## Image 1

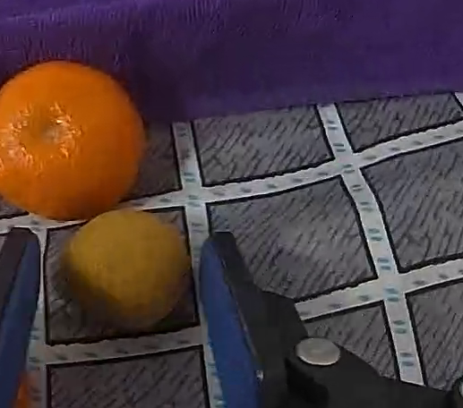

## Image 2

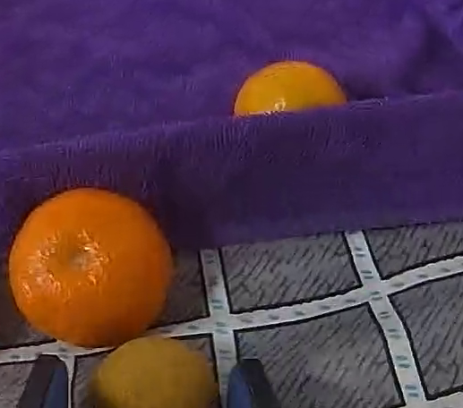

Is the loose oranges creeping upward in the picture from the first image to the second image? no
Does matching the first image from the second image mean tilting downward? yes
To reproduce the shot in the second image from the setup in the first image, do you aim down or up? up
